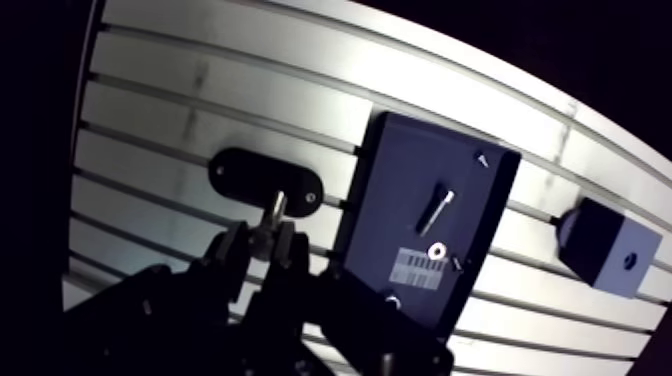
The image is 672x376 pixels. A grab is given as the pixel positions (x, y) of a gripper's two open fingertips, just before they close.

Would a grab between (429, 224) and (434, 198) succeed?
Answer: No

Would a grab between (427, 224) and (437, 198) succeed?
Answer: No

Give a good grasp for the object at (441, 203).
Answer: [[418, 204], [447, 217]]

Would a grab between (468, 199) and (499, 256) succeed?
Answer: Yes

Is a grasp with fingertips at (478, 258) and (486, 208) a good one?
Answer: No

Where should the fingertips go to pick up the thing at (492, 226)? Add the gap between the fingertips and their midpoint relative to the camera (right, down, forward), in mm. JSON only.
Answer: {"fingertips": [[468, 229], [504, 221]], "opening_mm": 38, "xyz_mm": [144, 25, 337]}

